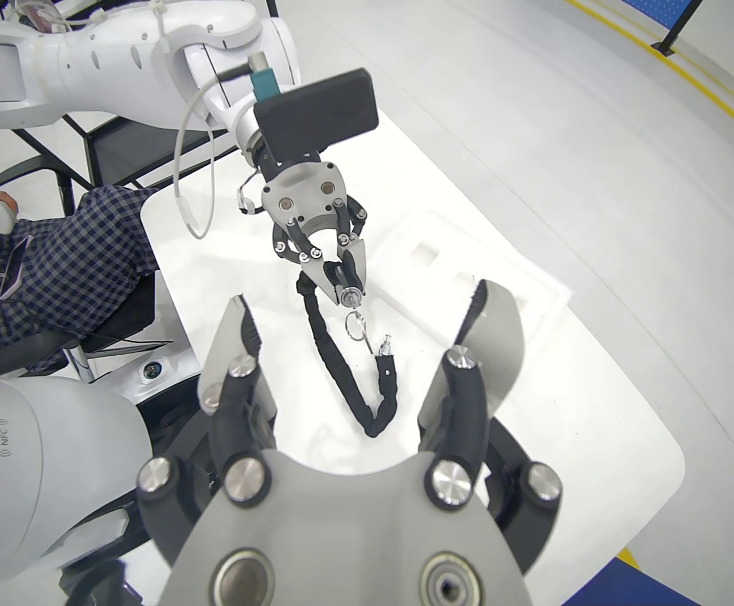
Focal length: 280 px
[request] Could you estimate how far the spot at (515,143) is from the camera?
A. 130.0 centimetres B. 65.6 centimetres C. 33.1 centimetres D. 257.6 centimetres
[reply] A.
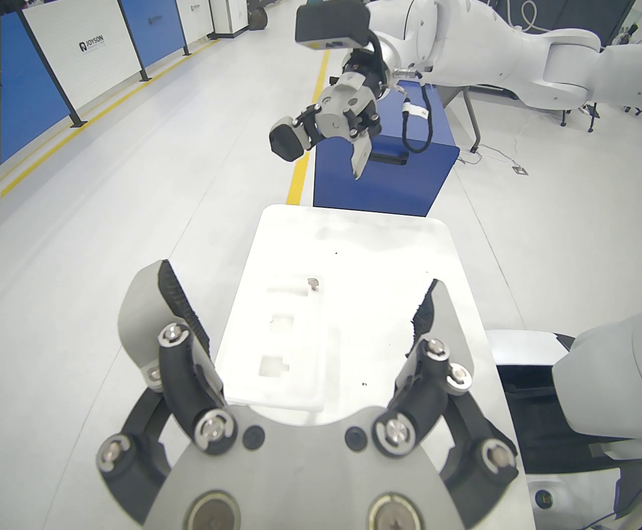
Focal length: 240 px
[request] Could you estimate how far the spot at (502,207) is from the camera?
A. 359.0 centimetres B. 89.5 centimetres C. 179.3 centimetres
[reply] C.
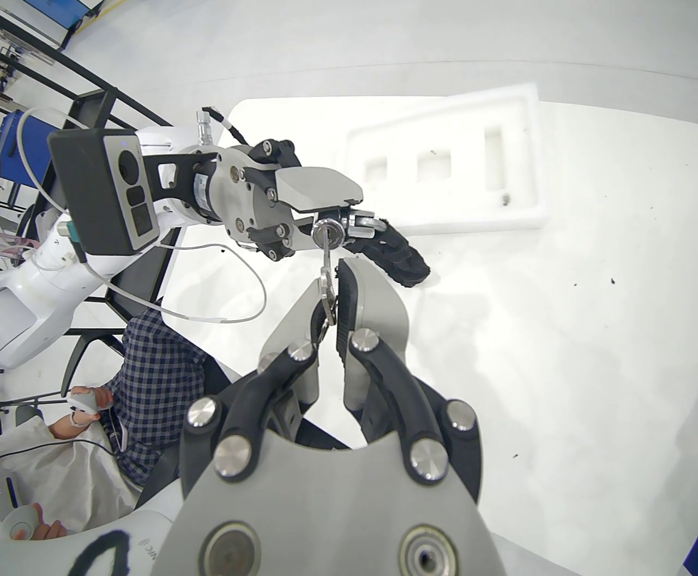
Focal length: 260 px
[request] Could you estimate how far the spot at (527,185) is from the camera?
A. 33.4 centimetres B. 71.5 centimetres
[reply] A.
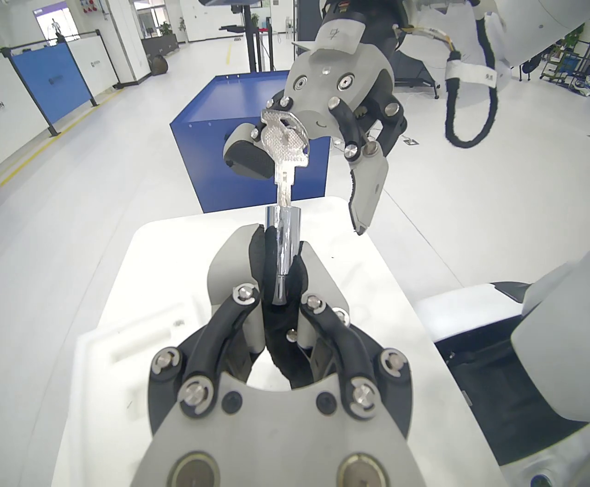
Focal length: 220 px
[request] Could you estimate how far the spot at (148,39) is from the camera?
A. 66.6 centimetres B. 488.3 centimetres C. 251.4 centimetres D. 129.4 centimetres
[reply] B.
